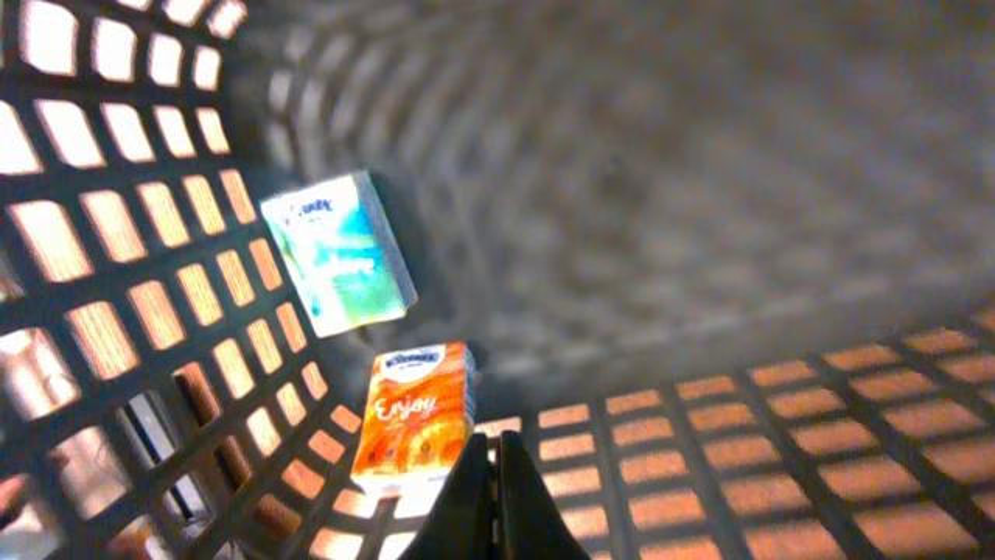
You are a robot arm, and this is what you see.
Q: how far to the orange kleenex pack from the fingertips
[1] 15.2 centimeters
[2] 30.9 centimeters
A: [1]
